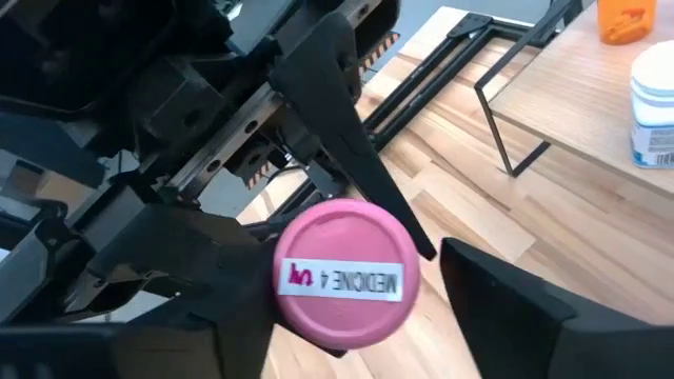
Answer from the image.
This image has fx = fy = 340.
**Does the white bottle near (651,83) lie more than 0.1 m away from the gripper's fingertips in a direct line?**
yep

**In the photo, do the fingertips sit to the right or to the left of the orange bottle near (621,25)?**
left

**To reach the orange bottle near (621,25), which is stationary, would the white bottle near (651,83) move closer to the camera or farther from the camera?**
farther

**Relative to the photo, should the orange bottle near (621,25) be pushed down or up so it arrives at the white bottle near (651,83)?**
down

